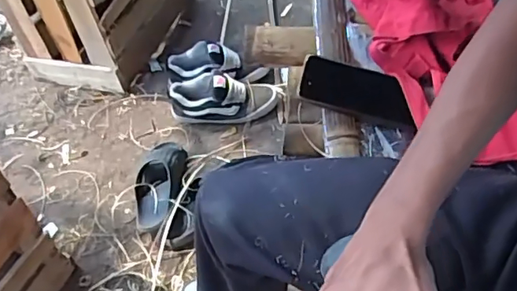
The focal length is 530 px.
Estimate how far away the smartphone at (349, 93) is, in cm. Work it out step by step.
Opposite edges: (297, 93), (415, 125)
Physical size across the view ~ 16.5 cm
Size in the image = sqrt((415 - 297)**2 + (125 - 93)**2) = 122 px
Depth = focal length * physical size / size in the image = 530 * 16.5 / 122 = 71.7 cm
